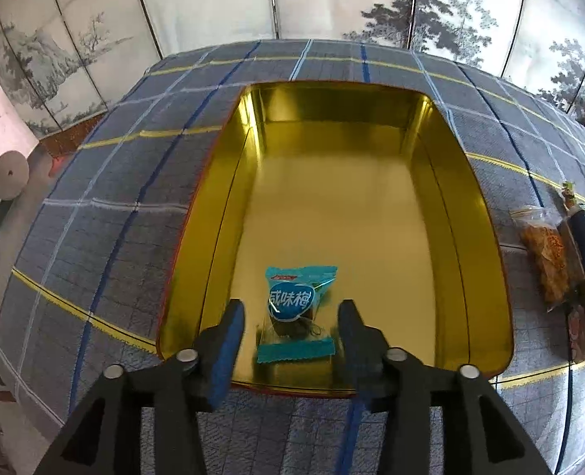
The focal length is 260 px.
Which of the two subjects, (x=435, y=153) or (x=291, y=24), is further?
(x=291, y=24)

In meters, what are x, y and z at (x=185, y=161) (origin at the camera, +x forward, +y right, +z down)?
(0.229, -0.105, -0.075)

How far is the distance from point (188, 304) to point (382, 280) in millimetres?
119

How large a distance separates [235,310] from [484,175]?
0.26 meters

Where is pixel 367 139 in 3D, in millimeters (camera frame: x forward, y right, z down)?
(226, 71, -94)

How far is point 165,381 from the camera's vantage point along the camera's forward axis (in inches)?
2.45

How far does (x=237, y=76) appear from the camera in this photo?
32.3 centimetres

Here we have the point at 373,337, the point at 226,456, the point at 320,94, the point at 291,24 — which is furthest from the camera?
the point at 291,24

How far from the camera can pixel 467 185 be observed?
0.14m

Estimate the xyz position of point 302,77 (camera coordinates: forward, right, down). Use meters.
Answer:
(0.305, 0.014, -0.219)

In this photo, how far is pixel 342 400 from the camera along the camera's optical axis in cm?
12.3

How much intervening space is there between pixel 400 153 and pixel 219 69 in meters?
0.33

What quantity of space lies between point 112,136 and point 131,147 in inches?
2.96

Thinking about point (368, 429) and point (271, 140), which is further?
point (271, 140)

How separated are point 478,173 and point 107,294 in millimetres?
353

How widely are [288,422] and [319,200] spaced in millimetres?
154

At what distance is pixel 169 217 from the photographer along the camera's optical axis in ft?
0.64

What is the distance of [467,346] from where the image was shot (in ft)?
0.42

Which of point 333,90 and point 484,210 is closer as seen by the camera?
point 484,210

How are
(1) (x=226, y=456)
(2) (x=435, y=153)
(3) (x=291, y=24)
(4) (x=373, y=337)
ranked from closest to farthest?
(4) (x=373, y=337)
(1) (x=226, y=456)
(2) (x=435, y=153)
(3) (x=291, y=24)

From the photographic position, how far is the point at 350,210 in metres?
0.19

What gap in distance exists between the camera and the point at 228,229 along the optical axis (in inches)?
7.14

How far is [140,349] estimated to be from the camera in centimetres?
14.1
